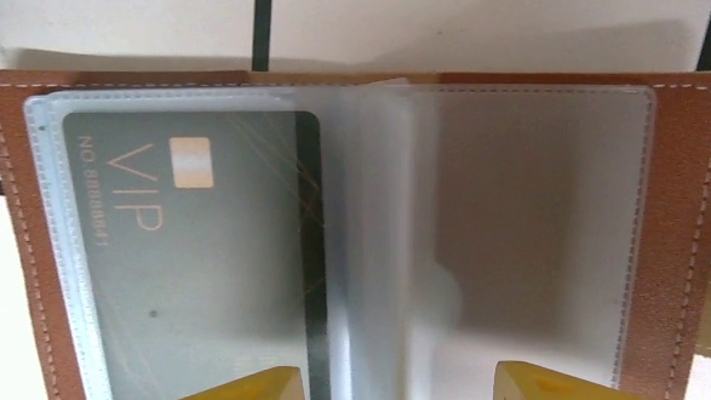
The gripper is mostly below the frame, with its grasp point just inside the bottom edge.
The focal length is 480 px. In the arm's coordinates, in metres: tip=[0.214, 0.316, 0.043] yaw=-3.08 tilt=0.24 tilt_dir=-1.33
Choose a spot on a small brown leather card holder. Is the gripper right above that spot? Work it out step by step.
Small brown leather card holder: pixel (697, 221)
Spot straight below the gripper: (400, 344)
Gap right in the image: about 0.061 m
Gap up in the image: about 0.030 m
Image right, in the arm's axes = (cos(yaw), sin(yaw)) = (cos(-3.08), sin(-3.08)) = (-0.998, -0.062)
Image up, in the arm's axes = (-sin(yaw), cos(yaw)) = (0.062, -0.998)
Move = gap right * image right + gap up * image up = 0.061 * (-0.998, -0.062) + 0.030 * (0.062, -0.998) = (-0.059, -0.034) m
Target = tip + move = (0.214, 0.316) + (-0.059, -0.034) = (0.155, 0.282) m
Distance to move = sqrt((-0.059)^2 + (-0.034)^2) = 0.068 m
Lined up (within 0.02 m)? 0.068 >= 0.02, so no
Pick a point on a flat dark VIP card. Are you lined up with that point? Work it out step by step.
Flat dark VIP card: pixel (194, 283)
Spot straight below the gripper: (400, 344)
Gap right in the image: about -0.047 m
Gap up in the image: about 0.016 m
Image right, in the arm's axes = (cos(yaw), sin(yaw)) = (cos(-3.08), sin(-3.08)) = (-0.998, -0.062)
Image up, in the arm's axes = (-sin(yaw), cos(yaw)) = (0.062, -0.998)
Move = gap right * image right + gap up * image up = -0.047 * (-0.998, -0.062) + 0.016 * (0.062, -0.998) = (0.048, -0.013) m
Target = tip + move = (0.214, 0.316) + (0.048, -0.013) = (0.262, 0.303) m
Distance to move = sqrt(0.048^2 + (-0.013)^2) = 0.050 m
Lined up (within 0.02 m)? 0.050 >= 0.02, so no
